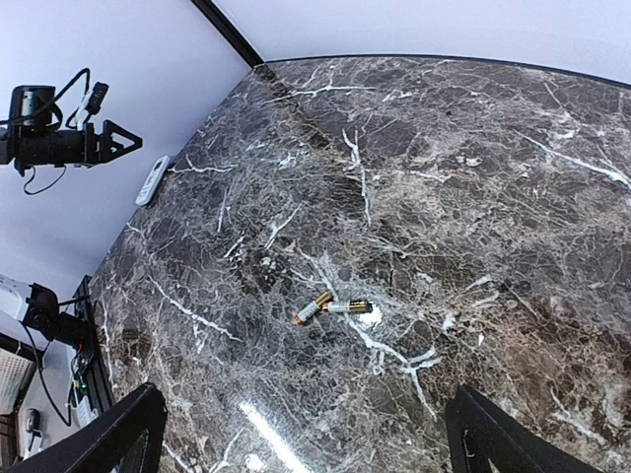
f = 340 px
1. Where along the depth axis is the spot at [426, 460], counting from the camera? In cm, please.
20.1
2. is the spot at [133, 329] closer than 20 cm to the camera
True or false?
false
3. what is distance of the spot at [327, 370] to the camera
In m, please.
0.286
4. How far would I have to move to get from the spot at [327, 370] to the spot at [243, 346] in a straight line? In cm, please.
11.0
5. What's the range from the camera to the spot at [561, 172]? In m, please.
0.246
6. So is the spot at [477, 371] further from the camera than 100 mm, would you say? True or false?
true
